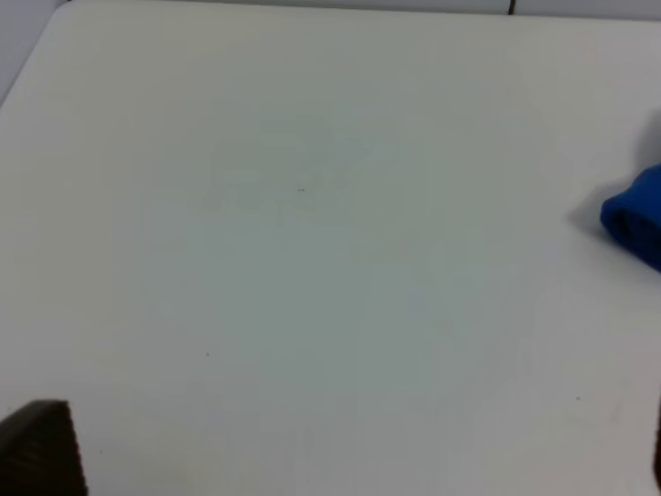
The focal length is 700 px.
farther from camera (the spot at pixel (264, 45) vs the spot at pixel (566, 191))	the spot at pixel (264, 45)
the spot at pixel (285, 90) ↔ the spot at pixel (264, 45) distance	6 centimeters
true distance the spot at pixel (133, 62) to the spot at pixel (131, 218)	18 centimeters
nearer of the spot at pixel (285, 90) and the spot at pixel (299, 227)	the spot at pixel (299, 227)
proximity winner the spot at pixel (205, 281) vs the spot at pixel (133, 62)	the spot at pixel (205, 281)
estimated depth of the spot at pixel (131, 218)	48 centimeters
the spot at pixel (299, 227) to the spot at pixel (205, 281) straight line	7 centimeters
